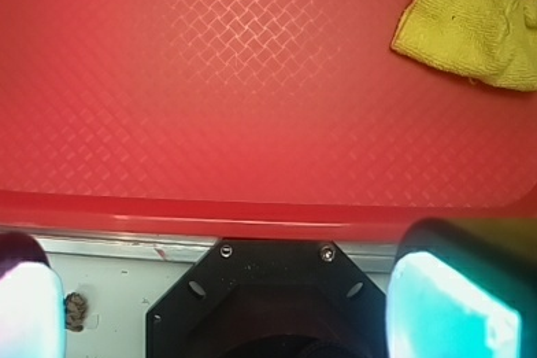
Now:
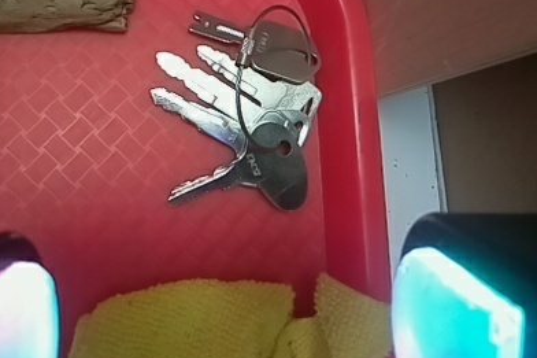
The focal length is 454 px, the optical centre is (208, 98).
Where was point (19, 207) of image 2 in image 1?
out of view
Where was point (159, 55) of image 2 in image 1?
out of view
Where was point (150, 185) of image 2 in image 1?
out of view
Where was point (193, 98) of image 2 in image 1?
out of view
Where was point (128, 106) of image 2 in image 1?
out of view
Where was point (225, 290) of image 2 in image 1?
out of view
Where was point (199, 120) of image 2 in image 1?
out of view
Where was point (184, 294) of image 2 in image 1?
out of view
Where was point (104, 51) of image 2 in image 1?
out of view
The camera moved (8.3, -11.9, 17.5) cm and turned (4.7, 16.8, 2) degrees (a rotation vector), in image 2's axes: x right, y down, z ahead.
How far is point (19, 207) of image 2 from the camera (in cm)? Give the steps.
Same point in image 1: out of view, so can't triangulate
Depth by eye ~ 14.6 cm
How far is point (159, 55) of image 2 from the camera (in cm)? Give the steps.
Same point in image 1: out of view, so can't triangulate
Depth by eye ~ 16.6 cm
